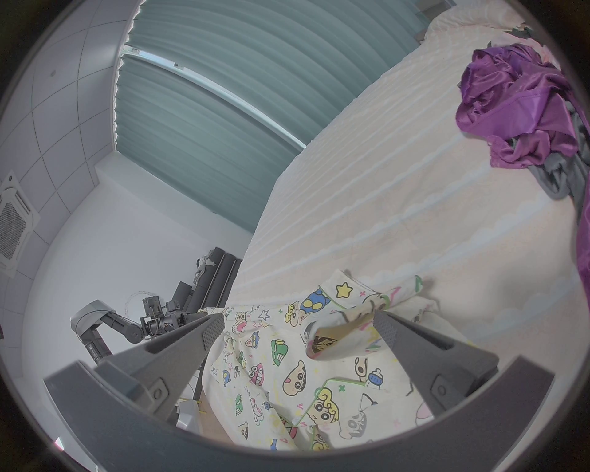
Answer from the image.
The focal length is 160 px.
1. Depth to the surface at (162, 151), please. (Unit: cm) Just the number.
147.2
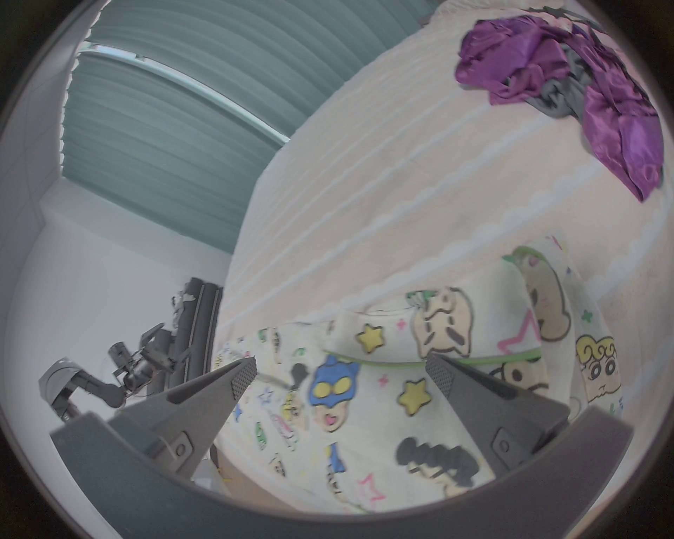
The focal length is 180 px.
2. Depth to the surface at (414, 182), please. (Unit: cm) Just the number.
18.7
